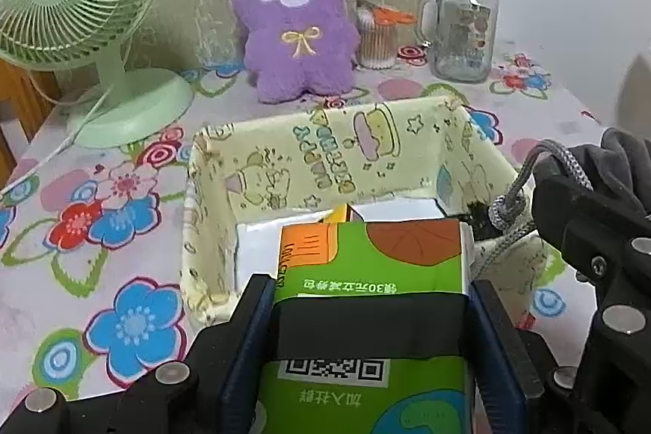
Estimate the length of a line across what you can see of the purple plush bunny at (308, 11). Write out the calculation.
True span ~ 12.5 cm
Endpoints: (242, 24), (345, 4)
Span in the image = sqrt((345 - 242)**2 + (24 - 4)**2) = 105 px
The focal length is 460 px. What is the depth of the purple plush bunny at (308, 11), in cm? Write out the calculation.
Distance = focal length * true span / span in the image = 460 * 12.5 / 105 = 54.8 cm
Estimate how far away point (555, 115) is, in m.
0.516
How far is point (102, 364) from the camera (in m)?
0.259
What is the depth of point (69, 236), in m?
0.355
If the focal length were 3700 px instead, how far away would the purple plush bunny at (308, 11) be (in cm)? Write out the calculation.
Distance = focal length * true span / span in the image = 3700 * 12.5 / 105 = 440.5 cm
